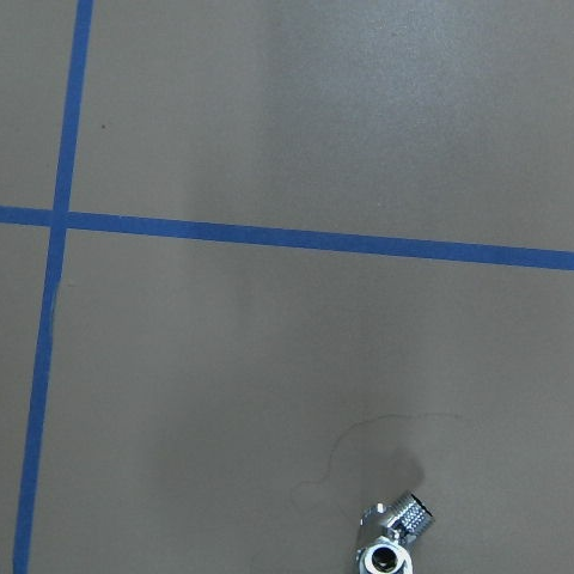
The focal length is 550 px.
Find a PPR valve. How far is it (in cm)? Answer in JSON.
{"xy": [392, 526], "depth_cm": 27.1}
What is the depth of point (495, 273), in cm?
30.3
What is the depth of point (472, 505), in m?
0.299
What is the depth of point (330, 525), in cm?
30.6
